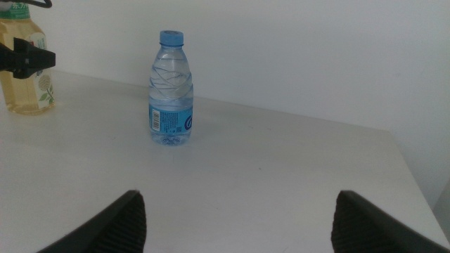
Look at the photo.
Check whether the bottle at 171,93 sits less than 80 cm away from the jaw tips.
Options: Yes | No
Yes
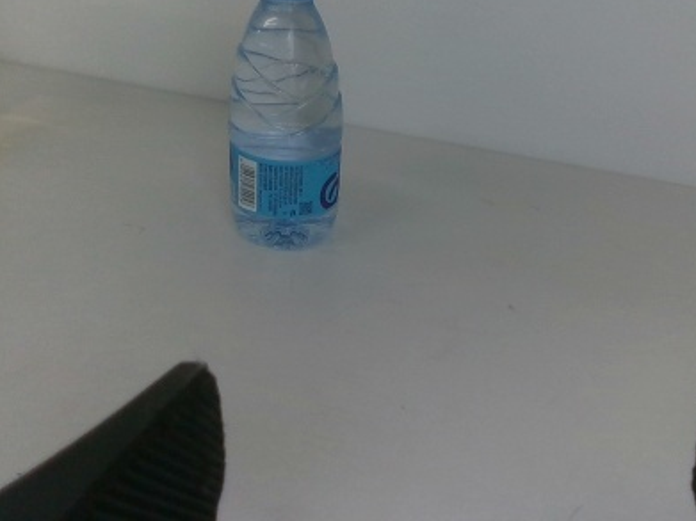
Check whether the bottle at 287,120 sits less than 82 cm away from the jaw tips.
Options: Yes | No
Yes
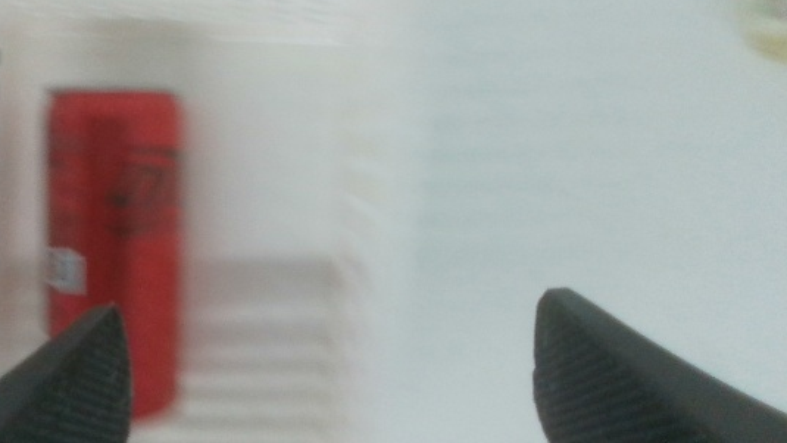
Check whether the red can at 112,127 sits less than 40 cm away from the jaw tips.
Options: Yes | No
Yes
